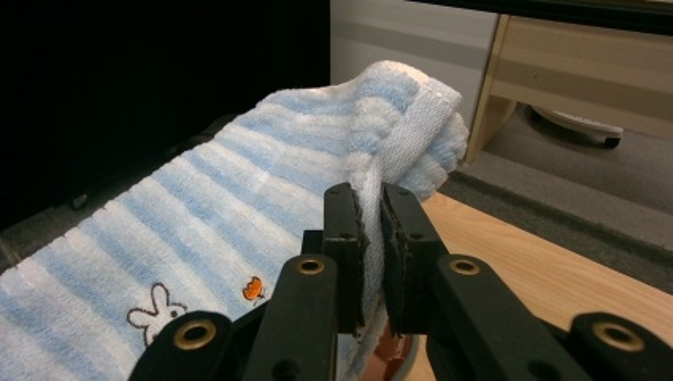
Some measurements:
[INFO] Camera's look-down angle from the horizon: 36 degrees
